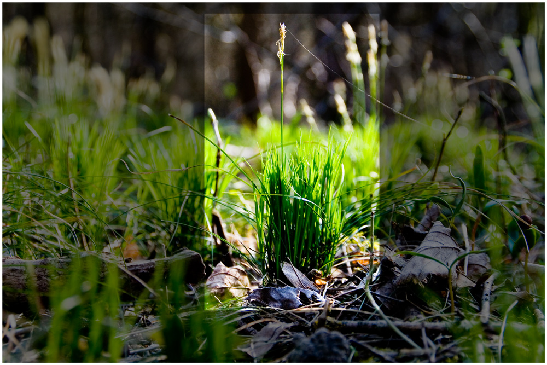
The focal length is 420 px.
Of the dried seed head @ (281, 41) and the slender plant stalk @ (444, 144), the one sitting further away is the slender plant stalk.
The tall green grass tuft is roughly 2.5 inches across.
From the image, the width of the fallen twig @ (487, 299) is estimated at 0.2 inches.
Width-wise, the slender plant stalk @ (444, 144) comes in at 0.1 inches.
The estimated depth of the fallen twig @ (487, 299) from the camera is 10.2 inches.
